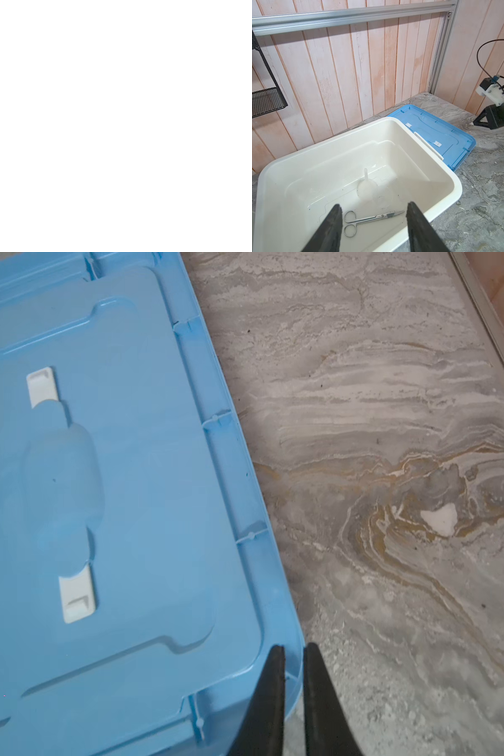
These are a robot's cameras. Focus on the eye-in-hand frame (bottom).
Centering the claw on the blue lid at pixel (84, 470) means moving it 13.4 cm to the left and 2.0 cm up.
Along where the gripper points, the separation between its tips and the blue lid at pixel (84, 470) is 11.2 cm.
